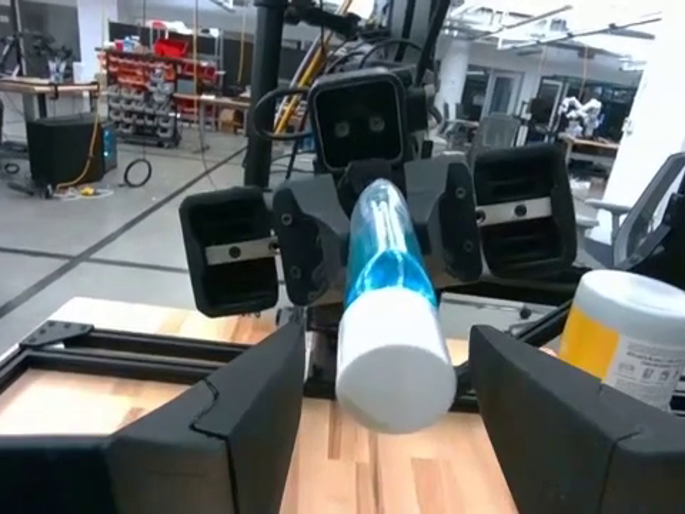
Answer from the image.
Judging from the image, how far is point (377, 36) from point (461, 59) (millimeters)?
3872mm
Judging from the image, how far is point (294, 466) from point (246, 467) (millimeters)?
431mm
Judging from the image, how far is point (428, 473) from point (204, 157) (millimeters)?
5130mm
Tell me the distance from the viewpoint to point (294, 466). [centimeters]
45.7cm
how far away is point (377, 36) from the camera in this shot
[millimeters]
1010mm
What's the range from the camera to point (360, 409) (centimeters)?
8.9cm
